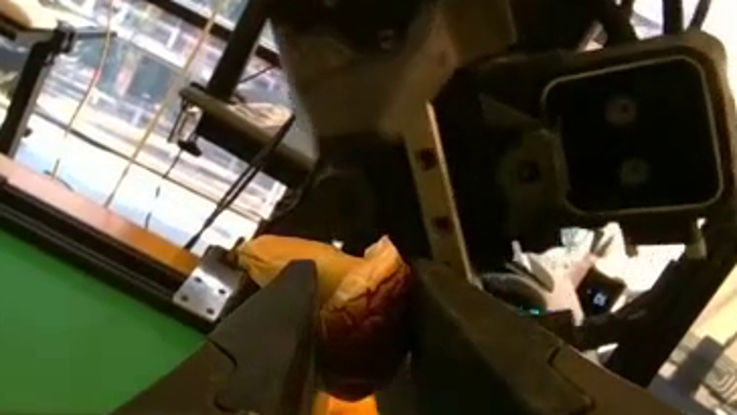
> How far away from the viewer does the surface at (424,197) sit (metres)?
0.185 m.
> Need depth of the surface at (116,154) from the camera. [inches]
120.0 in.
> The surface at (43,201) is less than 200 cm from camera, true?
Yes.
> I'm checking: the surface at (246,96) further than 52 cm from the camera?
Yes.
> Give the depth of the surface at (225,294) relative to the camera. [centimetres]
72.7 cm.
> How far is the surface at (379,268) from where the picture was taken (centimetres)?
10.4 cm.
